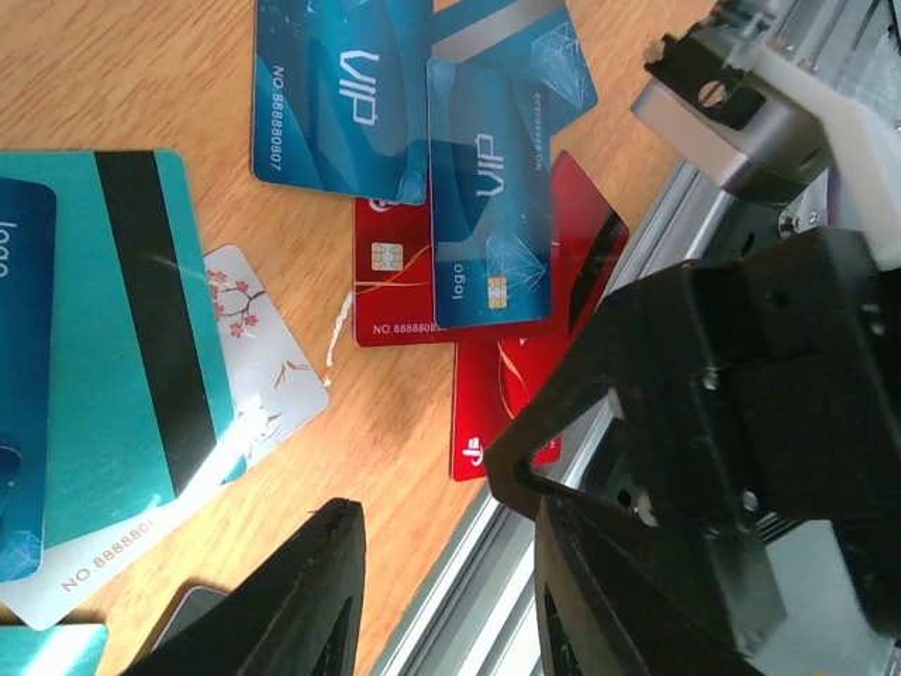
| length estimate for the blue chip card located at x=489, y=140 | 3.4 inches. |
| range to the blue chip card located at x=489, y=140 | 7.4 inches. |
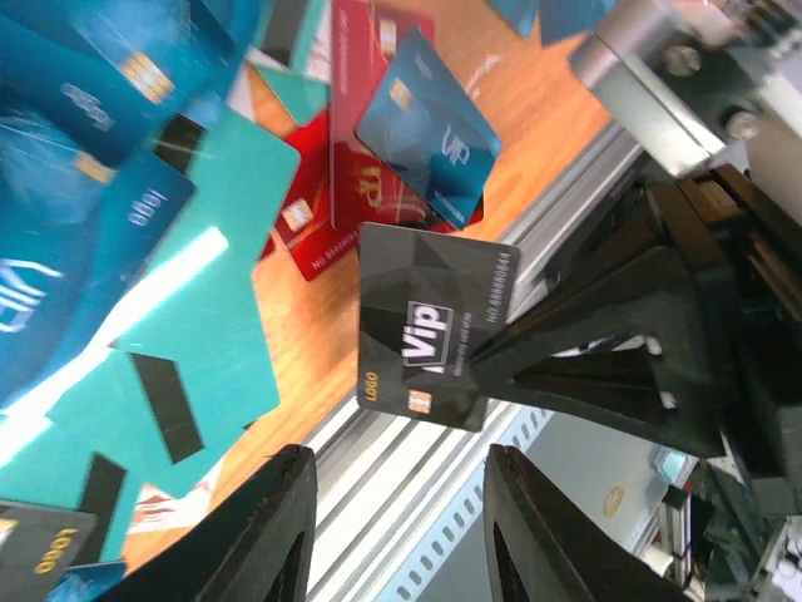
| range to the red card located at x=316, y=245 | 7.8 inches. |
